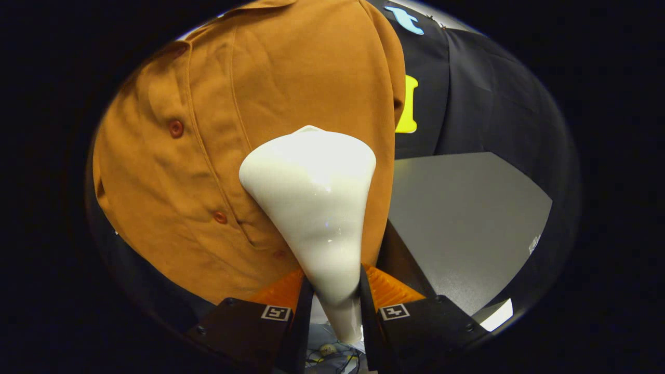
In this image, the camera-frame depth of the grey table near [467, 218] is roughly 196 mm.
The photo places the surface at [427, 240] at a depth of 174 mm.
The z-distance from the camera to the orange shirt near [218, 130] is 90 mm.
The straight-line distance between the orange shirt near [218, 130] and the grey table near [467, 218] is 312 mm.
